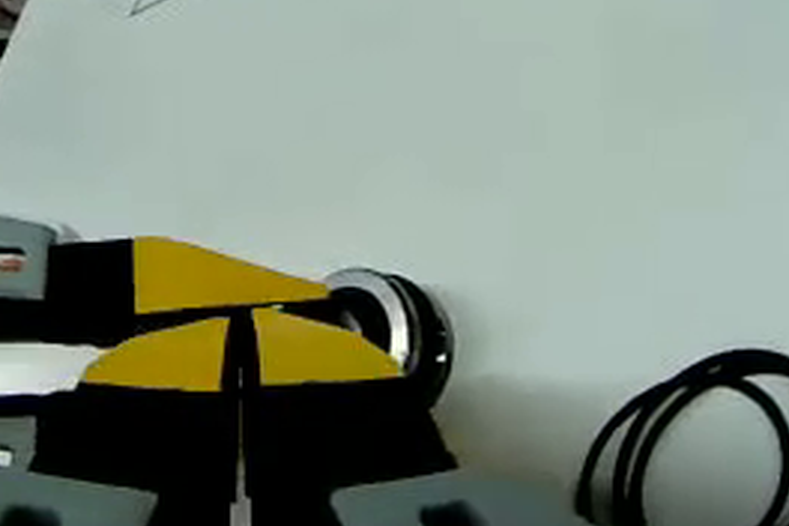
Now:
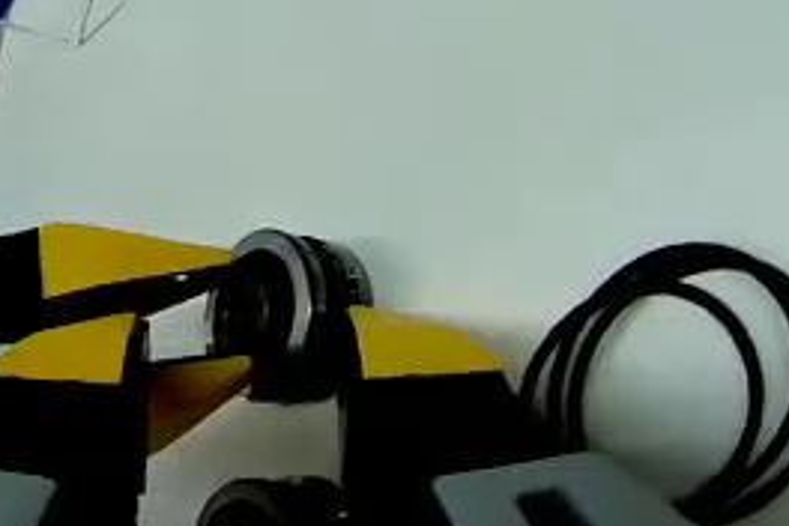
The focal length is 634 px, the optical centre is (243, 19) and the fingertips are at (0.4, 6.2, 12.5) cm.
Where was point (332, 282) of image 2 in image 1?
[427, 330]
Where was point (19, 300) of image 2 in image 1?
[103, 309]
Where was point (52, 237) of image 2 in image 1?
[147, 252]
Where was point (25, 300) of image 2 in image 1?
[111, 310]
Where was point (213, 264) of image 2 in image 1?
[310, 297]
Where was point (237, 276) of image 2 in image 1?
[330, 310]
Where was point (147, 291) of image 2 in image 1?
[241, 313]
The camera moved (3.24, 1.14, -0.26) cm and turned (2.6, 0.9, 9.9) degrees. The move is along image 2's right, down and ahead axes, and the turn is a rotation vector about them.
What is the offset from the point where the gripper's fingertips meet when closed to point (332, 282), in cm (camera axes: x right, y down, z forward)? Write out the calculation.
Same point in image 1: (427, 330)
Lens distortion: too large to triangulate
Depth ≈ 12.7 cm
Right of the camera ≈ 1.9 cm
Down from the camera ≈ 5.6 cm
From the fingertips = (right, down, depth) − fingertips = (1.9, 5.6, 12.7) − (0.4, 6.2, 12.5) = (1.5, -0.6, 0.2) cm
Would the fingertips close on that exact spot? yes
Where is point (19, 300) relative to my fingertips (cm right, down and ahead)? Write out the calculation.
Same point in image 1: (103, 309)
Lens distortion: too large to triangulate
Depth ≈ 13.6 cm
Right of the camera ≈ -5.4 cm
Down from the camera ≈ 6.8 cm
From the fingertips = (right, down, depth) − fingertips = (-5.4, 6.8, 13.6) − (0.4, 6.2, 12.5) = (-5.8, 0.6, 1.1) cm
Would the fingertips close on that exact spot? no
